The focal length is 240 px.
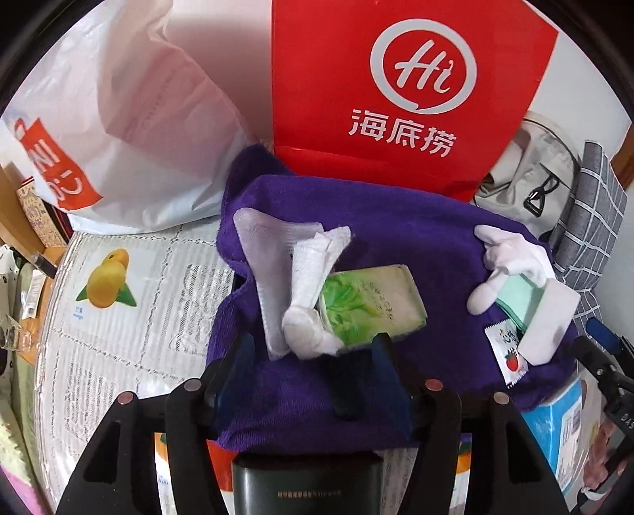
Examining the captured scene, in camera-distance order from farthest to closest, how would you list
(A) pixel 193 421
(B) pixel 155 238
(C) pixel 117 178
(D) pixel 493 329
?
(B) pixel 155 238 > (D) pixel 493 329 > (C) pixel 117 178 > (A) pixel 193 421

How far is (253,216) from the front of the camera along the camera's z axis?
16.4cm

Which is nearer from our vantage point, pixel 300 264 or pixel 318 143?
pixel 300 264

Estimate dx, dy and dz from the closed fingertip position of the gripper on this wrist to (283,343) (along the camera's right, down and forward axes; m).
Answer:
(-0.019, 0.009, 0.021)

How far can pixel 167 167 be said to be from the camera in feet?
0.454

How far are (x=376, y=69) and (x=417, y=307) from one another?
180 mm

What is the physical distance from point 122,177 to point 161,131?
41 mm

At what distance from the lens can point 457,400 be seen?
6.3 cm

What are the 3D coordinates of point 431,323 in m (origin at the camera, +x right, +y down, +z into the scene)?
(0.102, 0.042, 0.190)

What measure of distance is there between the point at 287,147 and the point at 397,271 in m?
0.148

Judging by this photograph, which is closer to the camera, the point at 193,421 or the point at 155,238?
the point at 193,421

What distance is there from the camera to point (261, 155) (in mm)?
203

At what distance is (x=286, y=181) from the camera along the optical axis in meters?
0.202

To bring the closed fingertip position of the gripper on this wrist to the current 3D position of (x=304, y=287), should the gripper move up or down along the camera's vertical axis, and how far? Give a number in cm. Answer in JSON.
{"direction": "up", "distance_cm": 2.7}

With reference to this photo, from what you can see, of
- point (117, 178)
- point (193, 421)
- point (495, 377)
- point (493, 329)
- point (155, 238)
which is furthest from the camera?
point (155, 238)

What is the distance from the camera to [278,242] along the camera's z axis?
0.182 metres

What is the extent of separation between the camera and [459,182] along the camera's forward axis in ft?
0.683

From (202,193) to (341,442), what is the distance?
0.211 metres

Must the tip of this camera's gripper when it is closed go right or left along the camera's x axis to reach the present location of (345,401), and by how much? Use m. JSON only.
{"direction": "right", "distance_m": 0.023}

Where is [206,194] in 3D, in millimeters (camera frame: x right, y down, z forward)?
(-92, -70, 187)

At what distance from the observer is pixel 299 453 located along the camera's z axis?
0.108 m

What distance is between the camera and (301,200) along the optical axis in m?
0.208

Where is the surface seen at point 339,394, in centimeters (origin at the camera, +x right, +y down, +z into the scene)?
(1.8, 8.4, 15.7)

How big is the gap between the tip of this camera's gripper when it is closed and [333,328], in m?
0.027

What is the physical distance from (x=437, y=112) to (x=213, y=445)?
0.309m

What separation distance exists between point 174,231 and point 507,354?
338 mm
